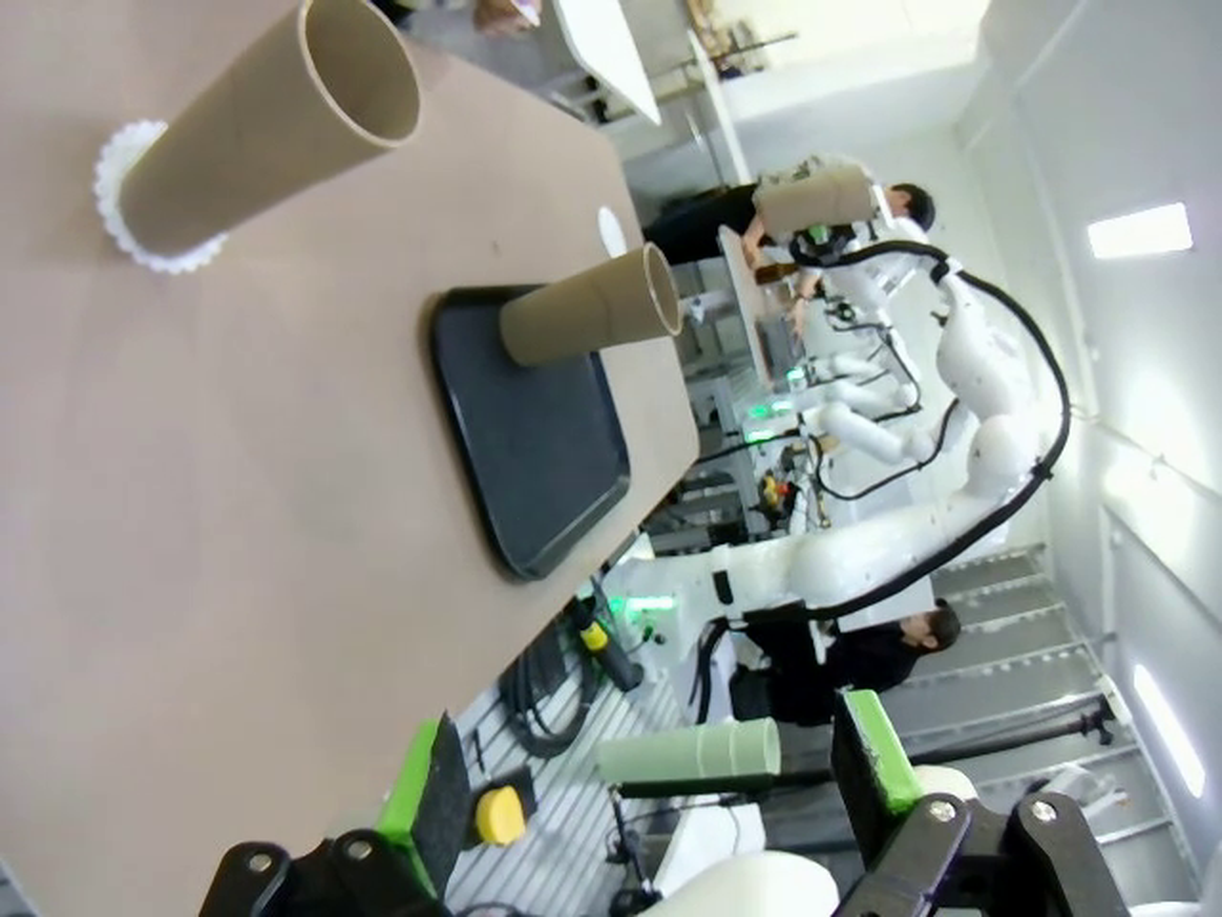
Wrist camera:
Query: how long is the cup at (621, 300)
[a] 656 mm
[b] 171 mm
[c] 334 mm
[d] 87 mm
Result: b
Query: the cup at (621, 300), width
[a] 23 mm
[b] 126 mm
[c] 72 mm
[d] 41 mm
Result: c
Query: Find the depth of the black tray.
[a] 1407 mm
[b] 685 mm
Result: b
